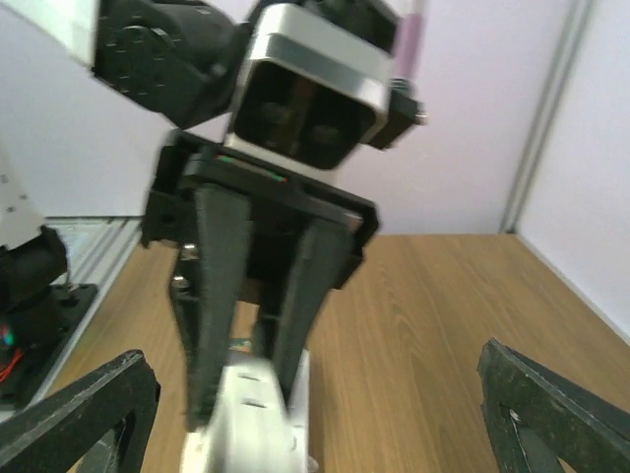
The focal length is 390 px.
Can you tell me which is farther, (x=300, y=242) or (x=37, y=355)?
(x=37, y=355)

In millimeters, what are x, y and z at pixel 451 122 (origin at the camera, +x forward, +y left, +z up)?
(683, -240, 205)

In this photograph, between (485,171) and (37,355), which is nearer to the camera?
(37,355)

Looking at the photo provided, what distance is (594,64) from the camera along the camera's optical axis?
57.9 cm

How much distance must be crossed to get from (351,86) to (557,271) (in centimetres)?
68.6

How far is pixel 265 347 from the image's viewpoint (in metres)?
0.153

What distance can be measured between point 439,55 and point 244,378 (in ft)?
2.133

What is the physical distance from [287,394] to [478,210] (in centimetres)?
74.3

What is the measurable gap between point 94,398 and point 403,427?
0.379 m

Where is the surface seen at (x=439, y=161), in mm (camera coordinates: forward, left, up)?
(719, -230, 144)

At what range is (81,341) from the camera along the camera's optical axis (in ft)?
1.538

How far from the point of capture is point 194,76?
0.207 meters

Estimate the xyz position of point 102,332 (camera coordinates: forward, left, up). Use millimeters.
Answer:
(483, 270, -119)

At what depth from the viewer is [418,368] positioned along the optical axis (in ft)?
1.487

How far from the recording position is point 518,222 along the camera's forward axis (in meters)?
0.779

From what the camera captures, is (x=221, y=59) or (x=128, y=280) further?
(x=128, y=280)

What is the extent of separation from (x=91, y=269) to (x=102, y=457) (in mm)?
602

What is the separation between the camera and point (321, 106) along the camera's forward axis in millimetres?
118

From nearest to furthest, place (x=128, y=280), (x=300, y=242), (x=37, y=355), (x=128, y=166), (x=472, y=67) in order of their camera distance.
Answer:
(x=300, y=242)
(x=37, y=355)
(x=128, y=280)
(x=472, y=67)
(x=128, y=166)

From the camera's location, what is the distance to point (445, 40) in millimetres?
612

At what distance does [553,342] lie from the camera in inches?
19.55

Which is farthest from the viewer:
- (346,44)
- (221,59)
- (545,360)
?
(545,360)

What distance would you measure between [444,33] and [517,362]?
65.2 centimetres
